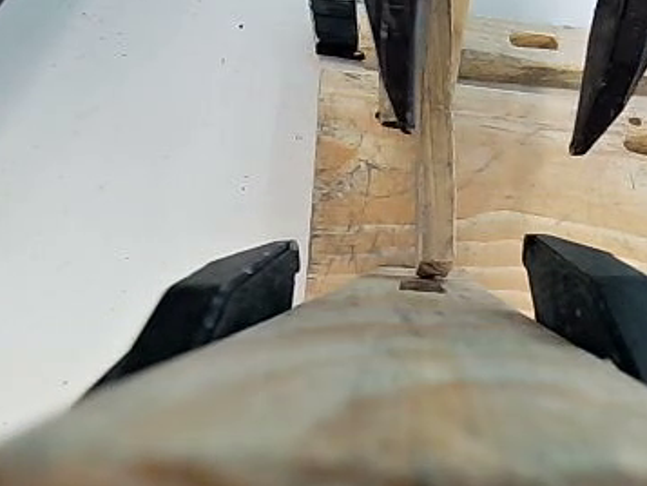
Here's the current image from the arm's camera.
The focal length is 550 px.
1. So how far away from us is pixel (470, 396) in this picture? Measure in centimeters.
6.4 centimeters
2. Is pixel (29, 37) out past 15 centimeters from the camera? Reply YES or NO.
YES
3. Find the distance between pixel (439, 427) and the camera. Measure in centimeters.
6.0 centimeters
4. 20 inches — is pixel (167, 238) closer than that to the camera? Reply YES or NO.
YES
